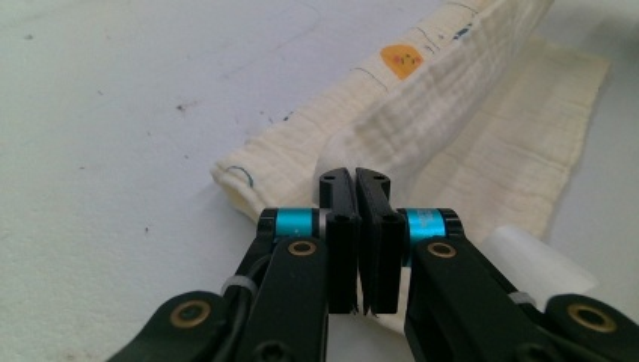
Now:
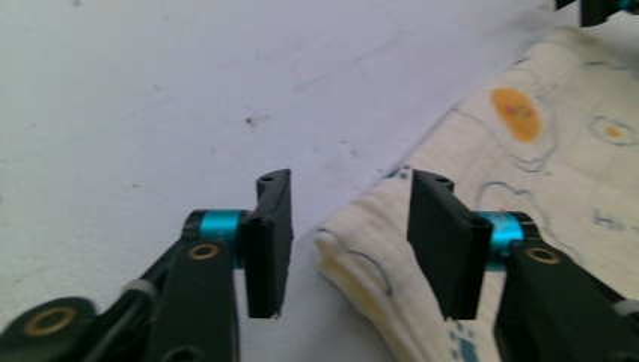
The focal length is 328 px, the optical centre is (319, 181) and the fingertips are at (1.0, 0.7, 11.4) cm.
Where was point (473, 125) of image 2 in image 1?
[362, 75]
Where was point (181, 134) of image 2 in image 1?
[121, 125]
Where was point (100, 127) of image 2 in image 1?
[51, 129]
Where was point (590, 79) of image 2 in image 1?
[477, 26]
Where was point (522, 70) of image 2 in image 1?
[413, 28]
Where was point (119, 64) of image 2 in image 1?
[67, 79]
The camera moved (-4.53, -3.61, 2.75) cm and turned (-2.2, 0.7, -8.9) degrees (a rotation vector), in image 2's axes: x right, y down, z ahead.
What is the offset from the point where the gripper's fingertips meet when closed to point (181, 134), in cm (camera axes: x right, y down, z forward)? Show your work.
In image 1: (121, 125)
Lens distortion: small
Corrected for the turn = (121, 125) rotated by (2.2, -0.7, 8.9) degrees = (126, 81)
Disparity in x = 126 − 181 = -55 px
Pixels from centre = 126 − 319 = -193 px
Depth = (focal length × move right − pixels from centre × move ahead) / disparity = (328 × (-4.53) − (-193) × 2.75) / (-55) = (-1485.84 − (-530.75)) / (-55) = -955.09 / (-55) = 17.4 cm
Right of the camera = (x − centre x) × depth / focal length = (181 − 319) × 17.4 / 328 = -7.3 cm
Down from the camera = (y − centre y) × depth / focal length = (134 − 181) × 17.4 / 328 = -2.5 cm
From the fingertips = (right, down, depth) − fingertips = (-7.3, -2.5, 17.4) − (1.0, 0.7, 11.4) = (-8.3, -3.2, 6.0) cm
Between the fingers? no
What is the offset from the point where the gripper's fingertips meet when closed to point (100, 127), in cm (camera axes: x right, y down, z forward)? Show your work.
In image 1: (51, 129)
Lens distortion: small
Corrected for the turn = (51, 129) rotated by (2.2, -0.7, 8.9) degrees = (54, 73)
Disparity in y = 73 − 127 = -54 px
Pixels from centre = 73 − 181 = -108 px
Depth = (focal length × move down − pixels from centre × move ahead) / disparity = (328 × (-3.61) − (-108) × 2.75) / (-54) = (-1184.08 − (-297)) / (-54) = -887.08 / (-54) = 16.4 cm
Right of the camera ≈ -11.1 cm
Down from the camera ≈ -2.7 cm
From the fingertips = (right, down, depth) − fingertips = (-11.1, -2.7, 16.4) − (1.0, 0.7, 11.4) = (-12.1, -3.4, 5.0) cm
Between the fingers? no
